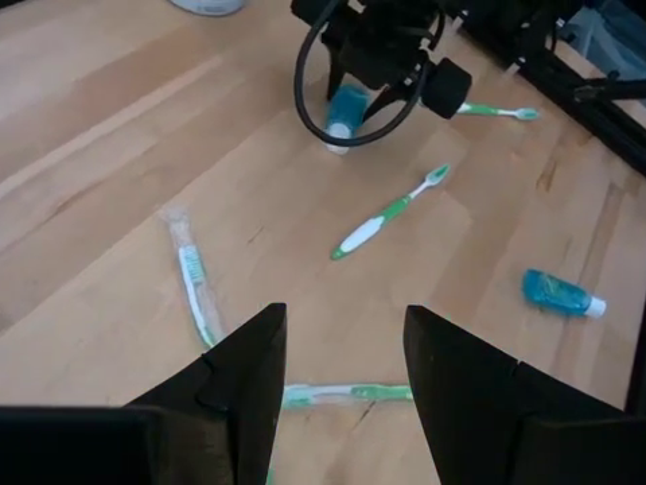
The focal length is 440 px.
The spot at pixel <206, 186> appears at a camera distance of 38.6 centimetres.
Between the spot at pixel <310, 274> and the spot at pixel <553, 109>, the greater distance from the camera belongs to the spot at pixel <553, 109>.
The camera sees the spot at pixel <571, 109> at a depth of 66.6 centimetres.
